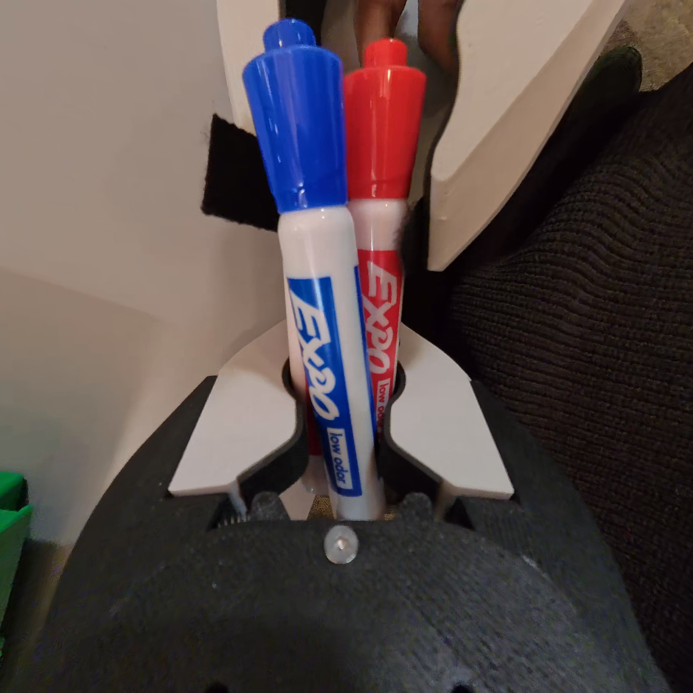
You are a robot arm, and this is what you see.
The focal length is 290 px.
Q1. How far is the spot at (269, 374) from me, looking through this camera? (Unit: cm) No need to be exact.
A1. The depth is 9 centimetres.

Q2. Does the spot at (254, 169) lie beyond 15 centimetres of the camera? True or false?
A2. false

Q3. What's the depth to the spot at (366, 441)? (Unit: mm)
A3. The depth is 79 millimetres.

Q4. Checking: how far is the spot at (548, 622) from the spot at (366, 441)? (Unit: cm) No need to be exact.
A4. Just about 5 centimetres.

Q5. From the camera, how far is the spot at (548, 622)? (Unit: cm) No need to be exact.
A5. I'd estimate 4 centimetres.

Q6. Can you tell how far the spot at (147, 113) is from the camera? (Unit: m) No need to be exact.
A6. That's 0.12 metres.

